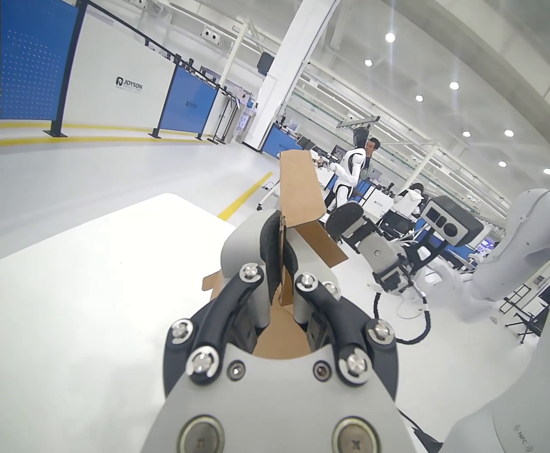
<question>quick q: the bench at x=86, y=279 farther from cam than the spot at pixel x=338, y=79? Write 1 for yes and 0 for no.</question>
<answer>0</answer>
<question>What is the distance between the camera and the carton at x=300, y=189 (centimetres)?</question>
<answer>The carton at x=300, y=189 sits about 12.4 cm away.</answer>
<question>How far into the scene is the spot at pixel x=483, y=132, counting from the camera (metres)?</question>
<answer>It's roughly 4.767 m from the lens.</answer>
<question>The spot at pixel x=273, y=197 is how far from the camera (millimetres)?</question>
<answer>I'd estimate 3418 mm.</answer>
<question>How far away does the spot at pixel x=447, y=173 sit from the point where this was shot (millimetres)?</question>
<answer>The spot at pixel x=447, y=173 sits about 5672 mm away.</answer>
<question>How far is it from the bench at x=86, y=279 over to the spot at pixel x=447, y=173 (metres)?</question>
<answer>They're about 7.572 m apart.</answer>
